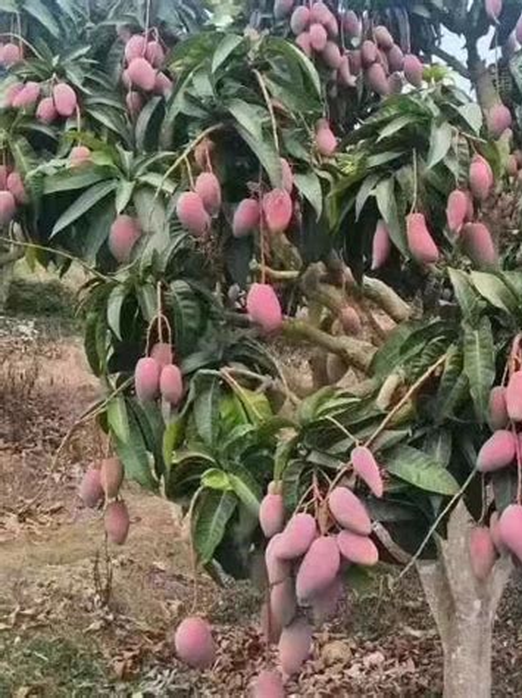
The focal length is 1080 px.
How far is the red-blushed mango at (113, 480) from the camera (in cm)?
138.9
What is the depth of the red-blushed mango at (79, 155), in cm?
156.8
